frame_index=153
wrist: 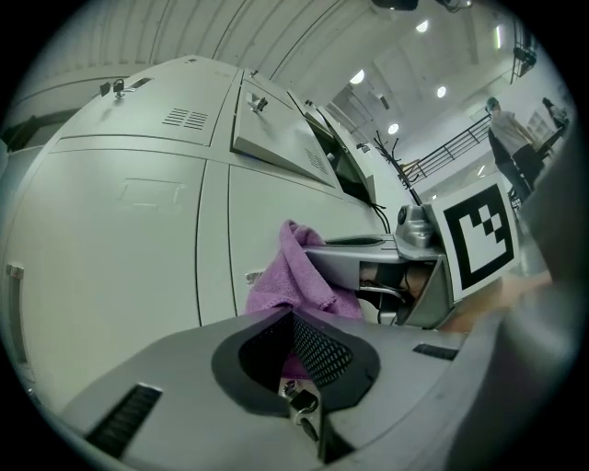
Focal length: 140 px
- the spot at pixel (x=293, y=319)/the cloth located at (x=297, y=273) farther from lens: The cloth located at (x=297, y=273)
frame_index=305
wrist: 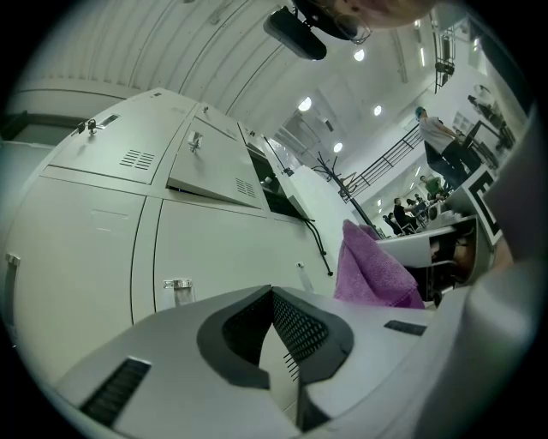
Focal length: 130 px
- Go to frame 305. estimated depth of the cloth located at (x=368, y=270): 98mm
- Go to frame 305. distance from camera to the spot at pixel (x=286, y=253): 342mm
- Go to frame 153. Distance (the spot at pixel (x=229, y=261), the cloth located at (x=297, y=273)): 66mm
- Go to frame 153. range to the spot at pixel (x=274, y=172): 218mm
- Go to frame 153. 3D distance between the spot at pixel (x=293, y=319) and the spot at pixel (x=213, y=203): 138mm
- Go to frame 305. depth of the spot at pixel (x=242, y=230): 289mm
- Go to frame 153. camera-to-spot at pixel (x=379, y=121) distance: 3319mm
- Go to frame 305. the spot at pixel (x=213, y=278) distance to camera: 187mm
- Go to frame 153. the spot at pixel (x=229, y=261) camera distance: 125mm
